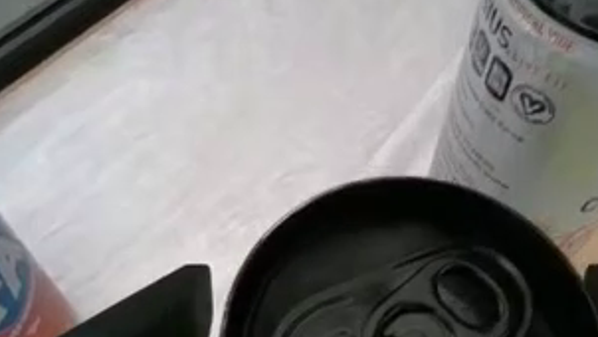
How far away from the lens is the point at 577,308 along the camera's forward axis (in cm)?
9.2

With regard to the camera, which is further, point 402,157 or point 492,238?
point 402,157

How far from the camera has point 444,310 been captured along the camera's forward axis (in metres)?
0.092

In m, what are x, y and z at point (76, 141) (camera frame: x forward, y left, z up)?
(0.358, 0.121, 0.015)

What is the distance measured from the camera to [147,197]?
0.338m

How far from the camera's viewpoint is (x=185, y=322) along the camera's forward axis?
0.092 m

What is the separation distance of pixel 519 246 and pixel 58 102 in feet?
1.076

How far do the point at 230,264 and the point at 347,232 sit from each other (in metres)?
0.222

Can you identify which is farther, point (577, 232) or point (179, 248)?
point (179, 248)

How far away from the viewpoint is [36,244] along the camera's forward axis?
1.057 ft

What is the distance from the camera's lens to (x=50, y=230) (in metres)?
0.326

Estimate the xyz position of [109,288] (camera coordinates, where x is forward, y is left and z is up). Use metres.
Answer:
(0.309, 0.089, -0.057)

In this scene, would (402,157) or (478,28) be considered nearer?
(478,28)

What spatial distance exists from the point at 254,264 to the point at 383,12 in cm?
35.0

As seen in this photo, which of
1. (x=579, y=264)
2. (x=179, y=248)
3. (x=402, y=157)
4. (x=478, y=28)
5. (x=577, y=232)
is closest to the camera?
(x=478, y=28)

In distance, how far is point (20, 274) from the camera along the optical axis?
23.1 cm

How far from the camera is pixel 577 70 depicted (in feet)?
0.424

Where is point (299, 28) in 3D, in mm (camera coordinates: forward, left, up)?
(409, -1, 88)

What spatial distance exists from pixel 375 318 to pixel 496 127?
82mm

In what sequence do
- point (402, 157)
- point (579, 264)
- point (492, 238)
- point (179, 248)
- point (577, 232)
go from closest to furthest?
point (492, 238) → point (577, 232) → point (579, 264) → point (179, 248) → point (402, 157)

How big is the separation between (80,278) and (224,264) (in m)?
0.069

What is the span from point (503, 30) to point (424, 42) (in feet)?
0.892

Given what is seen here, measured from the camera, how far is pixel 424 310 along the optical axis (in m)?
0.093
